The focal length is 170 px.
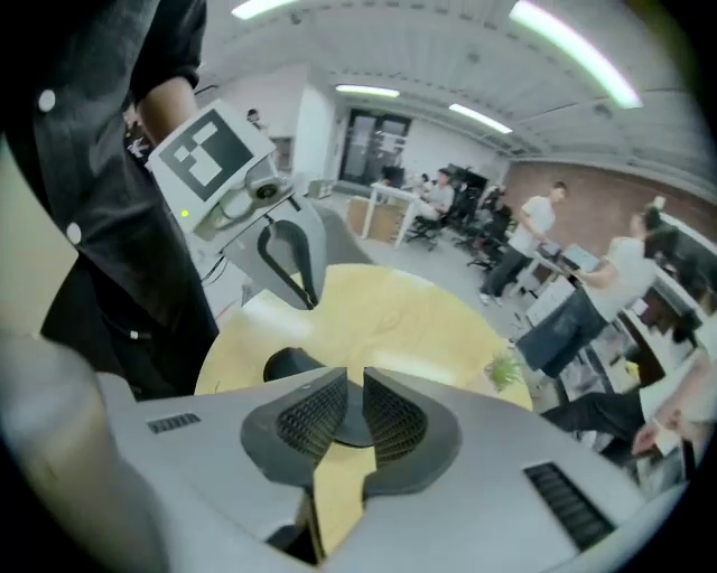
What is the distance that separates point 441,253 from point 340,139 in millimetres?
4465

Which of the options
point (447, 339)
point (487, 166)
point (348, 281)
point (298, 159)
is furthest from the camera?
point (487, 166)

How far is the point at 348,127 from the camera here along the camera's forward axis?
399.3 cm

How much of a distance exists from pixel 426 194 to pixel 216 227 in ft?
10.219

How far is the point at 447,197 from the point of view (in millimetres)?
2239

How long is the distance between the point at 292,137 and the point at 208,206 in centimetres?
377.8

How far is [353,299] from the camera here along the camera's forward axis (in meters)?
0.358

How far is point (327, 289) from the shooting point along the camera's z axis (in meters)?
0.366

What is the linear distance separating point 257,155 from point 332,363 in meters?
0.267

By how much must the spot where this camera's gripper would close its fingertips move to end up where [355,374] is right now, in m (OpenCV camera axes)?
(0.005, 0.081, 0.131)

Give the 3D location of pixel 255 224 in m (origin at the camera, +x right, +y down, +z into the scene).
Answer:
(-0.092, -0.056, 0.137)

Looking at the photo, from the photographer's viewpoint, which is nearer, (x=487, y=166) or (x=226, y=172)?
(x=226, y=172)

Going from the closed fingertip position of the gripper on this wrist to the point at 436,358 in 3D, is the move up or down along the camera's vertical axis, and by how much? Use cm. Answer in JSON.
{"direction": "down", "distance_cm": 8.2}

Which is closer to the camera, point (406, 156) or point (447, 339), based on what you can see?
point (447, 339)

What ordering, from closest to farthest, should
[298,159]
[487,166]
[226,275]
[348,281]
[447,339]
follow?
[447,339] → [348,281] → [226,275] → [298,159] → [487,166]

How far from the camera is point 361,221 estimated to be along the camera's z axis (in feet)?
7.759

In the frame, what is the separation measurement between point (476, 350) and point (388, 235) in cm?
231.9

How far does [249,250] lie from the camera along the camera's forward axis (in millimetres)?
138

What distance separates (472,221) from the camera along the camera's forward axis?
2.840m

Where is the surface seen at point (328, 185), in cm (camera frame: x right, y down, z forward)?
(-74.1, -264.8, 407.7)

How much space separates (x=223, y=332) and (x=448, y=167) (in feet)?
18.778

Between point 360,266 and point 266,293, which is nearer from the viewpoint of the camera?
point 266,293

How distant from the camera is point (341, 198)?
3.866 metres

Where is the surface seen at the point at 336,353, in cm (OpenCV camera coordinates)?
(-3.2, 10.9, 25.9)

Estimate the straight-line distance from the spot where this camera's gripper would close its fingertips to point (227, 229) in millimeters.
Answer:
147

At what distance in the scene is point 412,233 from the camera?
299.9cm

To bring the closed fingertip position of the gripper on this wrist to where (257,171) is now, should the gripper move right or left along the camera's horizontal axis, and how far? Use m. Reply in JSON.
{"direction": "left", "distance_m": 0.071}
